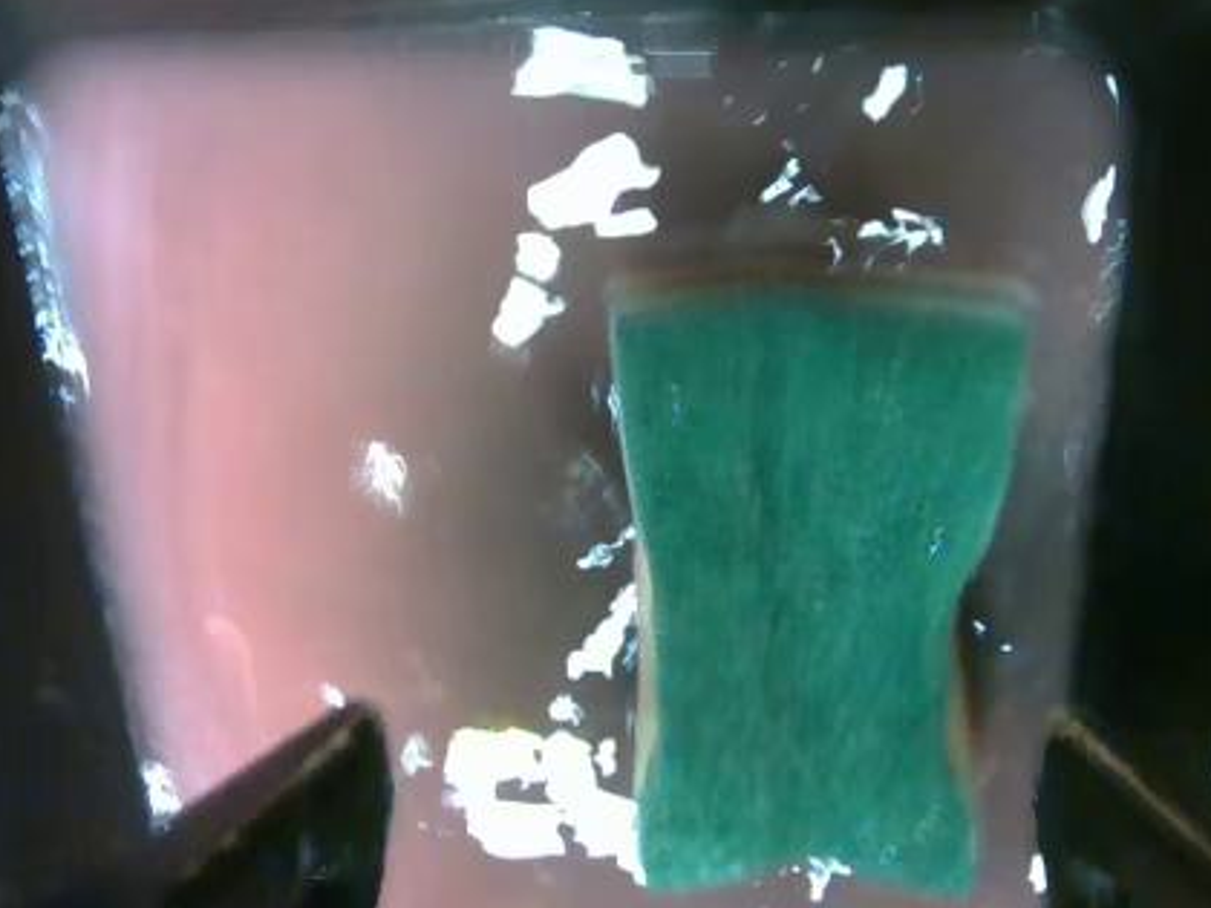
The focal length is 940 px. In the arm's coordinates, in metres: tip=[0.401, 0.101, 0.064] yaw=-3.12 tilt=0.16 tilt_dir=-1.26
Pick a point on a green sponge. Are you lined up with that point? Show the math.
Green sponge: pixel (823, 390)
Going straight down, the gripper lands at: (721, 586)
Error right in the picture ≈ 0.014 m
Error up in the picture ≈ 0.029 m
Picture right, in the arm's axes = (cos(yaw), sin(yaw)) = (cos(-3.12), sin(-3.12)) = (-1.000, -0.022)
Picture up, in the arm's axes = (-sin(yaw), cos(yaw)) = (0.022, -1.000)
Move = error right × picture right + error up × picture up = 0.014 × (-1.000, -0.022) + 0.029 × (0.022, -1.000) = (-0.013, -0.029) m
New position = tip + move = (0.401, 0.101) + (-0.013, -0.029) = (0.388, 0.072) m
Distance to move = √((-0.013)² + (-0.029)²) = 0.032 m
Lined up (within 0.02 m)? 0.032 ≥ 0.02, so no
